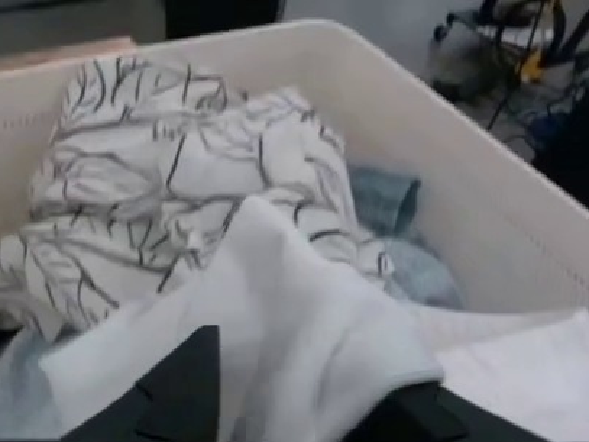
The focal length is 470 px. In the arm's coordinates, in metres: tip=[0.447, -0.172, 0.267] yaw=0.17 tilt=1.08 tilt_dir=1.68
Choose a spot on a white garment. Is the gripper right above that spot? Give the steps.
White garment: pixel (295, 348)
Going straight down, the gripper lands at: (275, 344)
Error right in the image ≈ 0.003 m
Error up in the image ≈ -0.008 m
Image right, in the arm's axes = (cos(yaw), sin(yaw)) = (cos(0.17), sin(0.17)) = (0.986, 0.169)
Image up, in the arm's axes = (-sin(yaw), cos(yaw)) = (-0.169, 0.986)
Move = error right · image right + error up · image up = 0.003 · (0.986, 0.169) + (-0.008) · (-0.169, 0.986) = (0.004, -0.007) m
New position = tip + move = (0.447, -0.172) + (0.004, -0.007) = (0.451, -0.179) m
Distance to move = √(0.004² + (-0.007)²) = 0.008 m
Lined up (within 0.02 m)? 0.008 < 0.02, so yes
